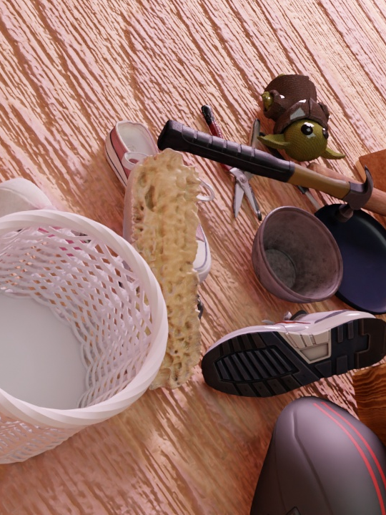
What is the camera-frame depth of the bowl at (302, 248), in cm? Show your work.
Edge pixels: (295, 207), (295, 303)
True size across the view ≈ 13.7 cm
Size in the image = 303 - 207 = 96 px
Focal length ≈ 660 px
Depth = focal length × true size / size in the image = 660 × 13.7 / 96 = 94.2 cm
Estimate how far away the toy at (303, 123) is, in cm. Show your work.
Edge pixels: (302, 75), (302, 162)
True size across the view ≈ 14.2 cm
Size in the image = 162 - 75 = 87 px
Depth = focal length × true size / size in the image = 660 × 14.2 / 87 = 107.7 cm
